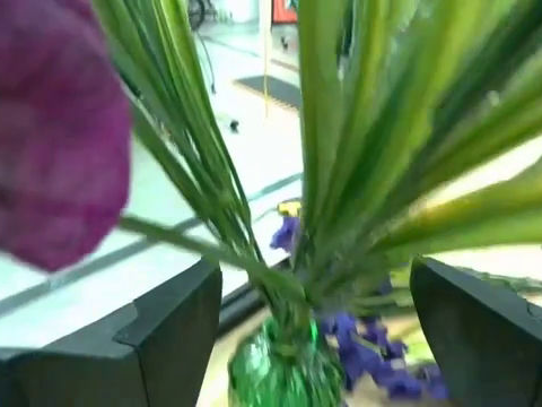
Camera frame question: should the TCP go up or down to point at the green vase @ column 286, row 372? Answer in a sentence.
The gripper should go down.
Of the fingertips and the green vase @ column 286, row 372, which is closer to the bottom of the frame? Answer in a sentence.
The green vase @ column 286, row 372 is nearer the bottom of the frame than the fingertips.
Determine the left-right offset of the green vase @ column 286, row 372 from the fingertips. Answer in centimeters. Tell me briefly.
Roughly 1.0 centimeters left for the green vase @ column 286, row 372.
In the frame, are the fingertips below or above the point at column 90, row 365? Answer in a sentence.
The fingertips appear above the point at column 90, row 365 in the frame.
